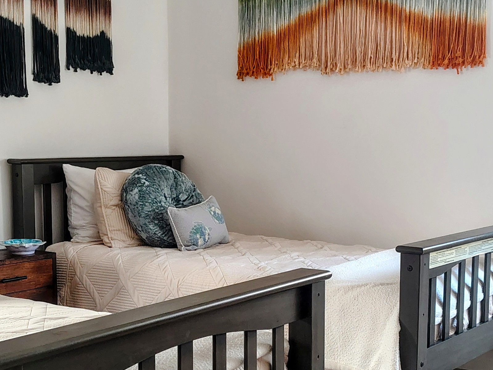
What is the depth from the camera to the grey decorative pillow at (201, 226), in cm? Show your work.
Edge pixels: (172, 232), (223, 218)
Physical size across the view ≈ 24.1 cm
Apparent size = √((223 − 172)² + (232 − 218)²) = 53 px
Focal length ≈ 870 px
Distance from the camera = focal length × physical size / apparent size = 870 × 24.1 / 53 = 395.6 cm
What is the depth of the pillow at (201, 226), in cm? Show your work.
Edge pixels: (172, 231), (223, 218)
Physical size across the view ≈ 24.1 cm
Apparent size = √((223 − 172)² + (231 − 218)²) = 53 px
Distance from the camera = focal length × physical size / apparent size = 870 × 24.1 / 53 = 395.6 cm
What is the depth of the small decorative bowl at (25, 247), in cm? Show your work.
Edge pixels: (3, 245), (46, 245)
Physical size across the view ≈ 18.2 cm
Apparent size = 46 − 3 = 43 px
Distance from the camera = focal length × physical size / apparent size = 870 × 18.2 / 43 = 368.2 cm
